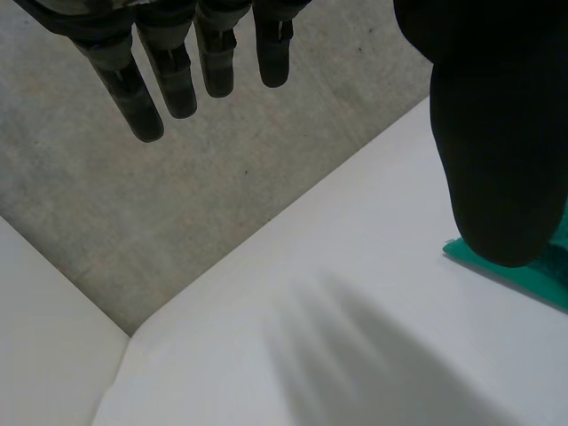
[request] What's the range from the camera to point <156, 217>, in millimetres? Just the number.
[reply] 622
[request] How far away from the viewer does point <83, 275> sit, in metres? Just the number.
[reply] 0.614
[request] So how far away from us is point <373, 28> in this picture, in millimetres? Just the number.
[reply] 644
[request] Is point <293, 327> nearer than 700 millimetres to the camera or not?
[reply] yep
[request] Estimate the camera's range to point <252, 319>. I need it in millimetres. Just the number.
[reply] 385
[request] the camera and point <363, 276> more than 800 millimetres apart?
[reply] nope
